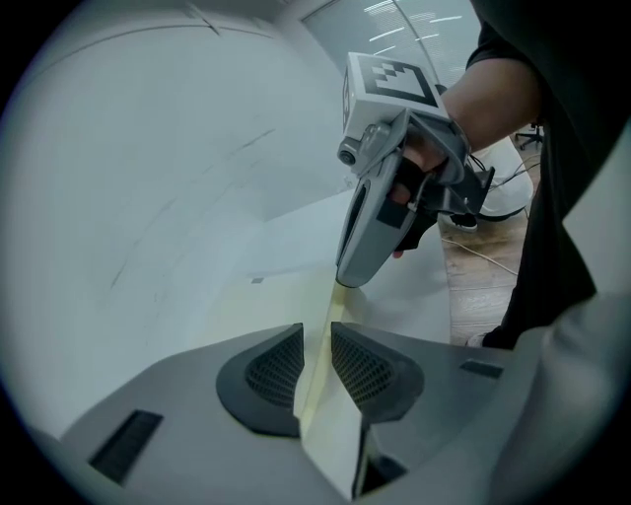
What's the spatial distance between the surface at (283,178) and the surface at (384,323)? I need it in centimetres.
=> Roughly 82.6 cm
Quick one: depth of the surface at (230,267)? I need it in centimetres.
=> Roughly 51.0 cm
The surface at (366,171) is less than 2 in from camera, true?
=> No
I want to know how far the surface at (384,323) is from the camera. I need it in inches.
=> Roughly 6.1 in
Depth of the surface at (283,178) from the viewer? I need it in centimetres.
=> Roughly 76.4 cm
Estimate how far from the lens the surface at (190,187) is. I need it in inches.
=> Roughly 16.0 in
